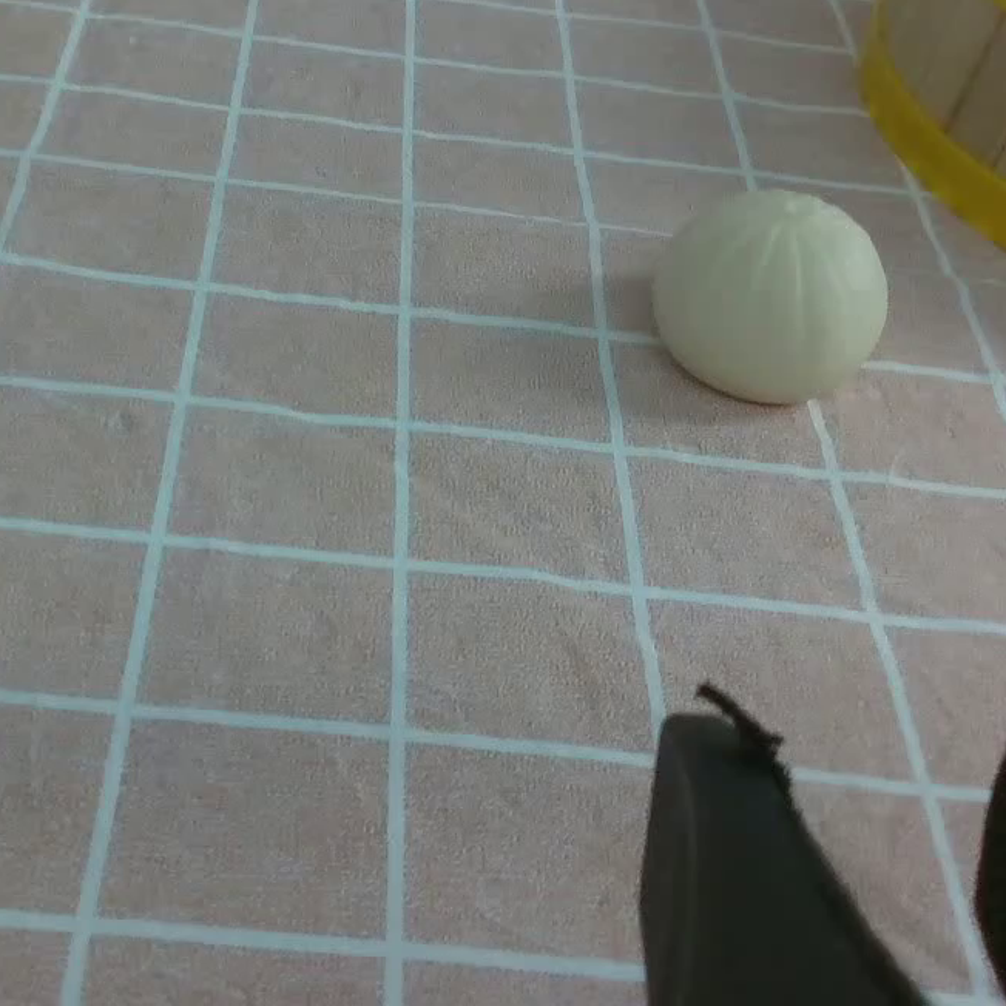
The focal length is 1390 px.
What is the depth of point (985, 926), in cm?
11.8
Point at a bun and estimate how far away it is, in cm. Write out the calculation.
Pixel: (770, 297)
Edges: (651, 297), (887, 297)
Size in pixels = 887 - 651 = 236 px
True size ≈ 5.1 cm
Distance = focal length × true size / size in pixels = 1390 × 5.1 / 236 = 30.0 cm
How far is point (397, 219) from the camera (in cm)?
35.4
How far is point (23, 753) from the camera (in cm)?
23.2
